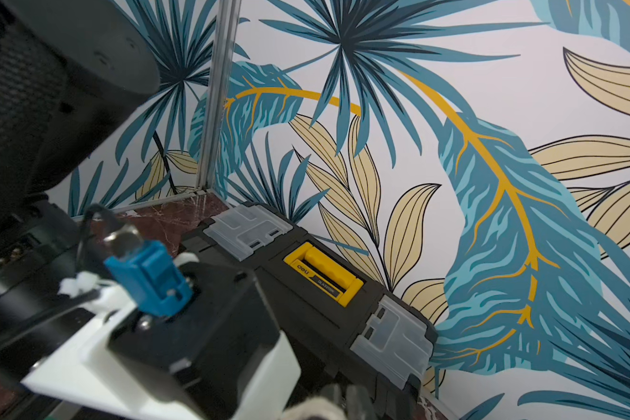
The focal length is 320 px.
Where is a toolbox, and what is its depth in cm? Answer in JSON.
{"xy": [361, 340], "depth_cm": 43.6}
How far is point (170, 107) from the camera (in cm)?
74.5
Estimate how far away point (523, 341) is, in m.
0.54
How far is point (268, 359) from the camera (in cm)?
9.1
